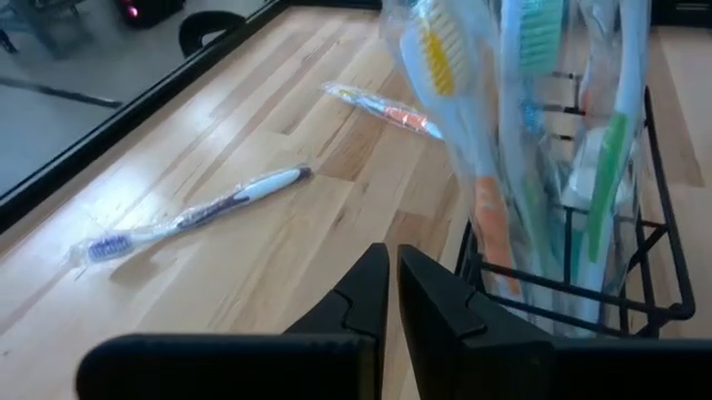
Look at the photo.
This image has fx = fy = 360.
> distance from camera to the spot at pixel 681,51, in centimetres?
41.6 centimetres.
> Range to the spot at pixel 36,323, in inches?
9.9 inches.
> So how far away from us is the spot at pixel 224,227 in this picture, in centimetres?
29.8 centimetres.
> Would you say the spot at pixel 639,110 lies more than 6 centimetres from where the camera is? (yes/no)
Yes.
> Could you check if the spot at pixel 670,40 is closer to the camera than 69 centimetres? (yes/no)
Yes.
